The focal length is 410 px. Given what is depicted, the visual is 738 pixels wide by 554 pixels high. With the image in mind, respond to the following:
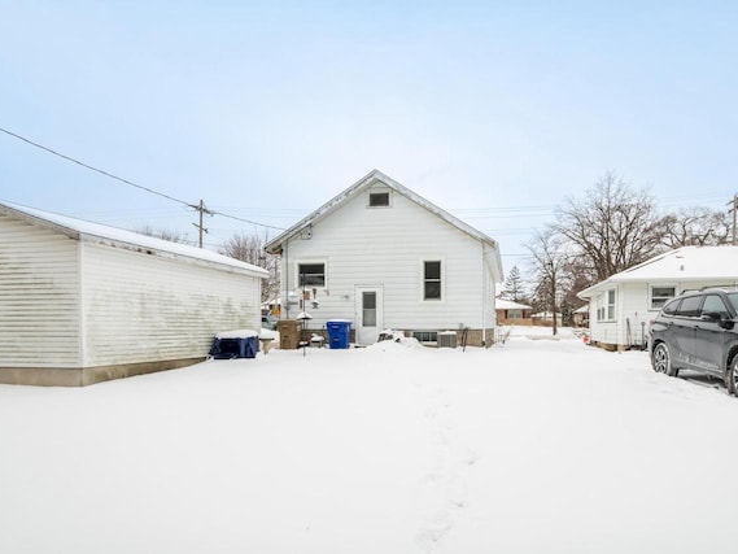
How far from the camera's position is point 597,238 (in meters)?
36.8

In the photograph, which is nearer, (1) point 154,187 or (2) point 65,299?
(2) point 65,299

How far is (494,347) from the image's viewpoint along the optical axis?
17438mm

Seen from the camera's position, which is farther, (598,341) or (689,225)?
(689,225)

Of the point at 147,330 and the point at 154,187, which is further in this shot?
the point at 154,187

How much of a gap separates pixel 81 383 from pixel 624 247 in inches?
1553

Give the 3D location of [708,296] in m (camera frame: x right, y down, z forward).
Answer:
(6.28, 0.36, 7.39)

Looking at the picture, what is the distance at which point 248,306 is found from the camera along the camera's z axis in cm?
1403

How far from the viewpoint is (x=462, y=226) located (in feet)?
47.5

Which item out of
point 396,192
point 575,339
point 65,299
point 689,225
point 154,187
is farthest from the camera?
point 154,187

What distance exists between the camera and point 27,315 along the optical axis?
352 inches

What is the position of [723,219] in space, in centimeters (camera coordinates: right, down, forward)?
(3513, -567, 3961)

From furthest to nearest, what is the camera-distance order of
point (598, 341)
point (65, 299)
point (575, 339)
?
point (575, 339)
point (598, 341)
point (65, 299)

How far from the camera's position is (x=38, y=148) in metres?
14.8

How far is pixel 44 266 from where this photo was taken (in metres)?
8.88

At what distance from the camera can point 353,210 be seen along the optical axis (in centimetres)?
1548

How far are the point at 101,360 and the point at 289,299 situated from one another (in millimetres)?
7218

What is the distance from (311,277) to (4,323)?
878 cm

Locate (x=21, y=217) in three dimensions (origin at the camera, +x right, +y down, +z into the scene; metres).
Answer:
(-7.04, -1.21, 8.68)

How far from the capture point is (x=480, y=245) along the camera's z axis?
1459cm

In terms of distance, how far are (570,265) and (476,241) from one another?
1285 inches

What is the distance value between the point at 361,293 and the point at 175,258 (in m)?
6.50

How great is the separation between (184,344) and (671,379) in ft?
36.8
